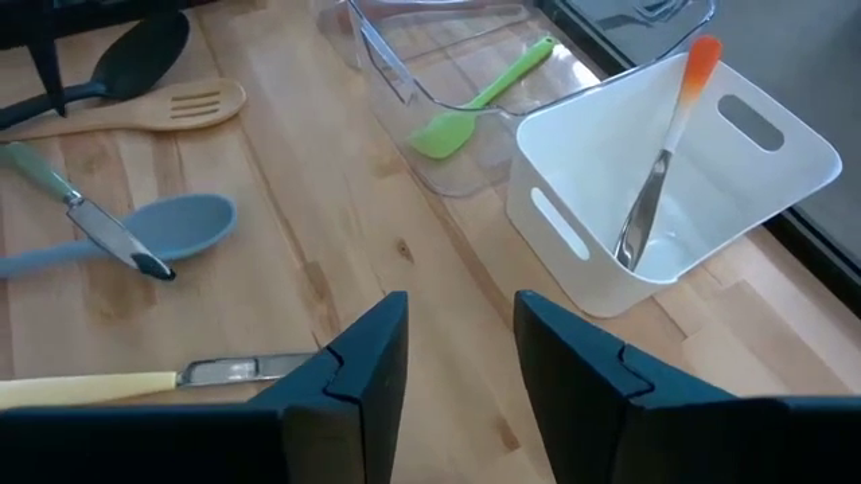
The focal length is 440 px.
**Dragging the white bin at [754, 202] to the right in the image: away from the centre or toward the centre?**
away from the centre

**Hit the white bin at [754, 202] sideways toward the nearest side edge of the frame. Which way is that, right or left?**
right

